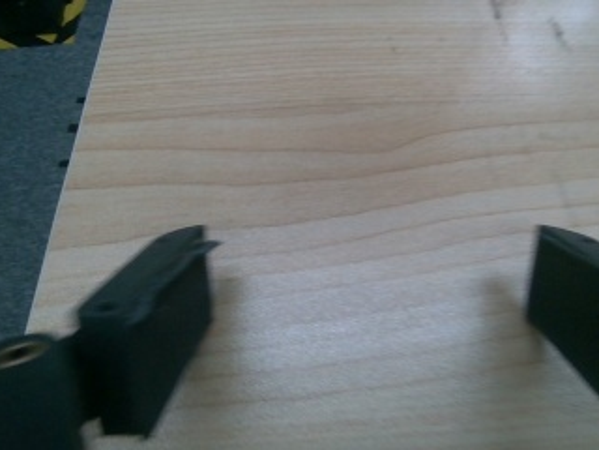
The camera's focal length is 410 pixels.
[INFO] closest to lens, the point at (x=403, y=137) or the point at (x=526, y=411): the point at (x=526, y=411)
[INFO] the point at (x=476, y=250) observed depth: 108 mm
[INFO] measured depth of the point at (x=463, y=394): 93 mm
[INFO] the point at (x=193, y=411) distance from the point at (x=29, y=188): 917 mm
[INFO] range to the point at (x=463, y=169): 120 mm
